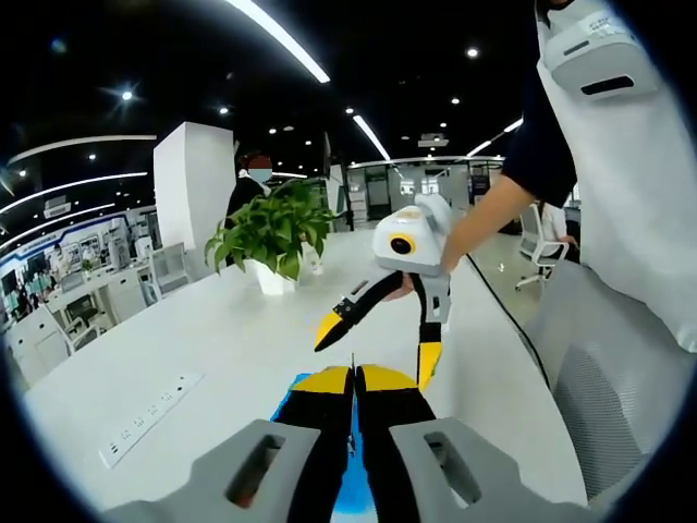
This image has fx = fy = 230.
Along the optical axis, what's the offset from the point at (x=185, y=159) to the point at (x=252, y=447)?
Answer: -2.23 m.
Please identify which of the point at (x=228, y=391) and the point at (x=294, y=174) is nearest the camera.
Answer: The point at (x=228, y=391).
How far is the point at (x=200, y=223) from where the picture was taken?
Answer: 2.64 m.
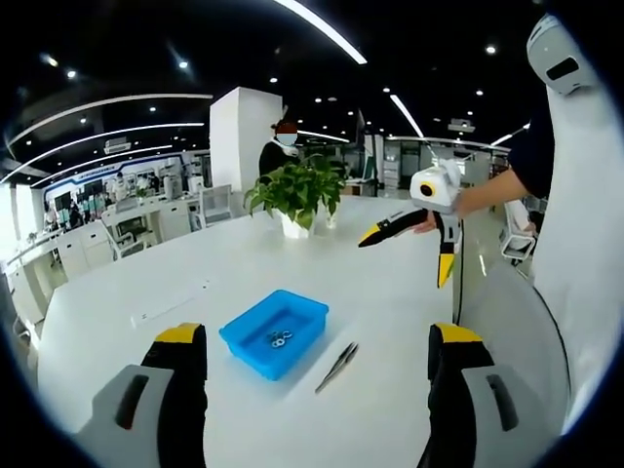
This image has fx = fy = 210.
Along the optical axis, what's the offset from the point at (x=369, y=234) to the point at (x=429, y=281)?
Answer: 0.15 m.
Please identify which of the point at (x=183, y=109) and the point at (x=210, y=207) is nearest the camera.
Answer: The point at (x=210, y=207).
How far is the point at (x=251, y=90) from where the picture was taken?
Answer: 2.80 m.
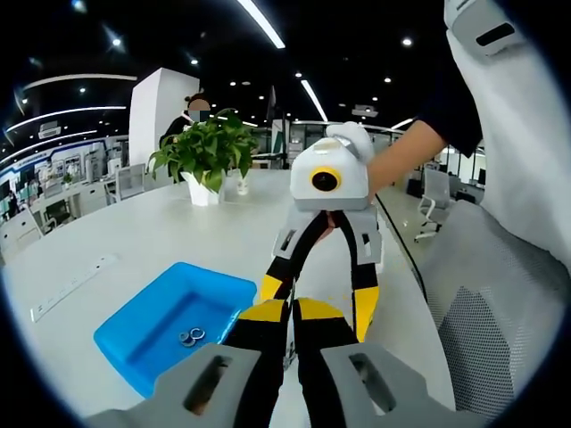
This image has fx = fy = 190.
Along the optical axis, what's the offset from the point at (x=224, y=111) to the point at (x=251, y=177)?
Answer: 0.72 m.
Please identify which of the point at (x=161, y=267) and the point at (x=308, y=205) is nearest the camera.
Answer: The point at (x=308, y=205).
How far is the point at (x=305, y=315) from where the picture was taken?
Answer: 0.09 m.
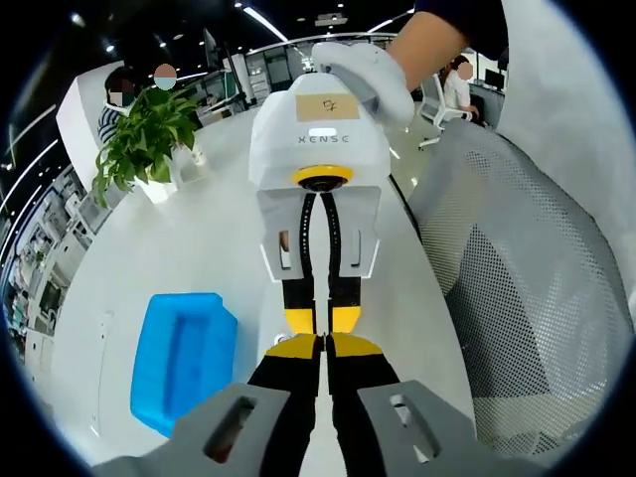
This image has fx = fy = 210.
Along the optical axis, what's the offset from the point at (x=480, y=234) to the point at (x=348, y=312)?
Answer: -0.05 m.
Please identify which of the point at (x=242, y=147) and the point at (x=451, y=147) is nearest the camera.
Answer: The point at (x=451, y=147).
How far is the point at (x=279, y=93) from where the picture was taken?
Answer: 0.08 m.
